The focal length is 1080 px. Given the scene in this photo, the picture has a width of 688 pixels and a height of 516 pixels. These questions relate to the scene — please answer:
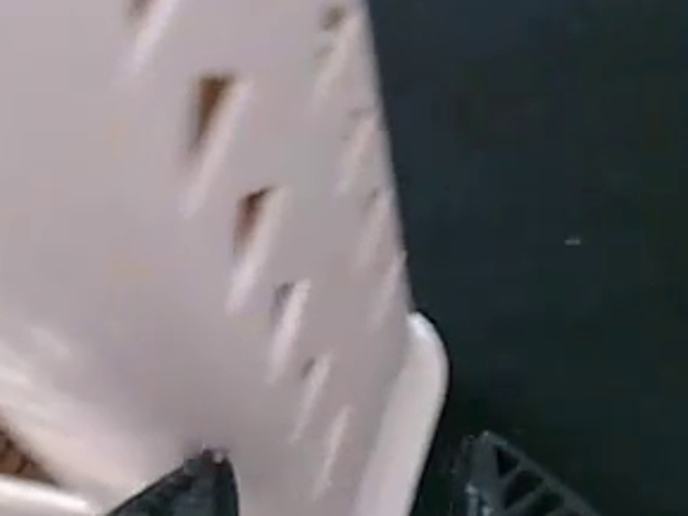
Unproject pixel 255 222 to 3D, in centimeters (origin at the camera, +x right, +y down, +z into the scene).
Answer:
(-1.1, -0.4, 13.0)

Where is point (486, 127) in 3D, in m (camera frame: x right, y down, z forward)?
(0.030, -0.027, 0.232)

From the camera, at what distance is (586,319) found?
0.660 ft

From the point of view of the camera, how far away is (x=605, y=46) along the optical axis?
23.7 cm

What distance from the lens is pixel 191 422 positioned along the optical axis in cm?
13.5

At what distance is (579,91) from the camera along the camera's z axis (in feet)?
0.761

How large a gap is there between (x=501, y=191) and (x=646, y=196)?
0.028m

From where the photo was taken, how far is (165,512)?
0.389 ft

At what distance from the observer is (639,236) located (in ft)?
0.686

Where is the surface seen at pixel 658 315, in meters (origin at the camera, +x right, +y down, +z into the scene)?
(0.057, 0.011, 0.199)

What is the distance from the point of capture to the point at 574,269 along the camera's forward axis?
20.8 cm

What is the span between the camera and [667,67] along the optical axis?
0.756 feet

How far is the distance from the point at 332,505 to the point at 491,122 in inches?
3.87

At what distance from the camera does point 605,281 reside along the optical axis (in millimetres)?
205
